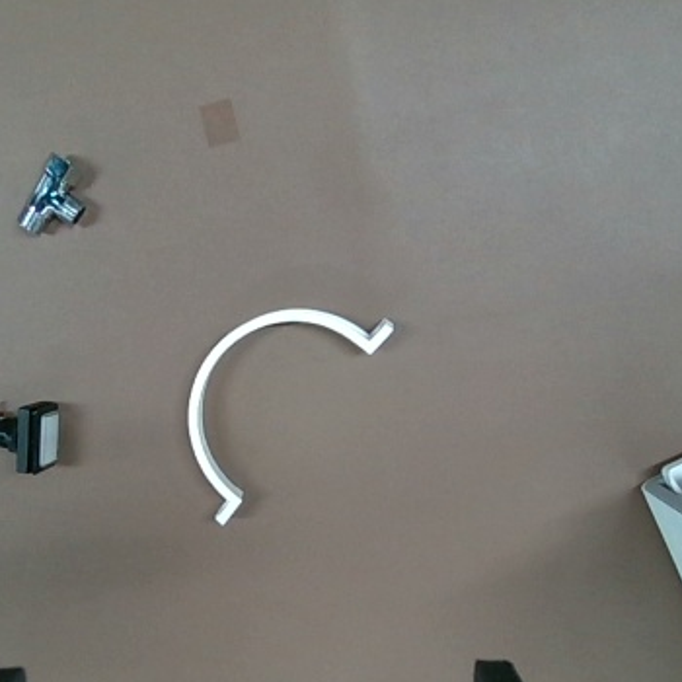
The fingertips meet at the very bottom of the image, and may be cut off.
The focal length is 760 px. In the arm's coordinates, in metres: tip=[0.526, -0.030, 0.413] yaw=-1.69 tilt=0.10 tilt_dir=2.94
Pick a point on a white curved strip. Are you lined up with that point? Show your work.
White curved strip: at (293, 316)
Going straight down, the gripper lands at: (293, 375)
Offset right in the picture ≈ 0.001 m
Offset up in the picture ≈ 0.045 m
Picture right, in the arm's axes = (cos(yaw), sin(yaw)) = (cos(-1.69), sin(-1.69)) = (-0.119, -0.993)
Picture up, in the arm's axes = (-sin(yaw), cos(yaw)) = (0.993, -0.119)
Move = offset right × picture right + offset up × picture up = 0.001 × (-0.119, -0.993) + 0.045 × (0.993, -0.119) = (0.045, -0.006) m
Target = tip + move = (0.526, -0.030) + (0.045, -0.006) = (0.571, -0.036) m
Distance to move = √(0.045² + (-0.006)²) = 0.045 m
Lined up (within 0.02 m)? 0.045 ≥ 0.02, so no
